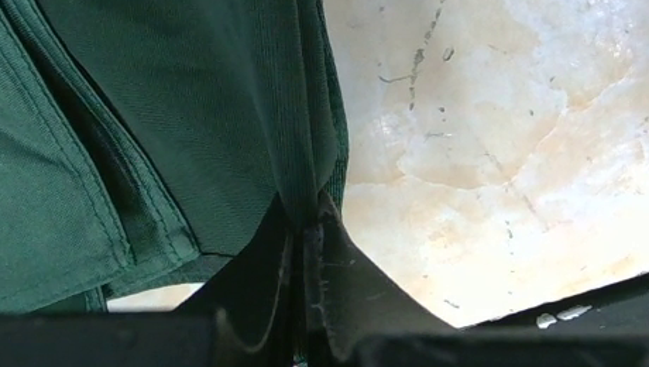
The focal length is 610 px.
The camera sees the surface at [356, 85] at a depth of 16.7 cm.
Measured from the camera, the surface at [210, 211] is 17.9 cm away.
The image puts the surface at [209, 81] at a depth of 16.0 cm.
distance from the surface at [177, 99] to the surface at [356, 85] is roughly 4.9 cm
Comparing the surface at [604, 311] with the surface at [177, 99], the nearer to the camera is the surface at [177, 99].
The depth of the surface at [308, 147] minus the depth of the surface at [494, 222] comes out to -6.7 cm.
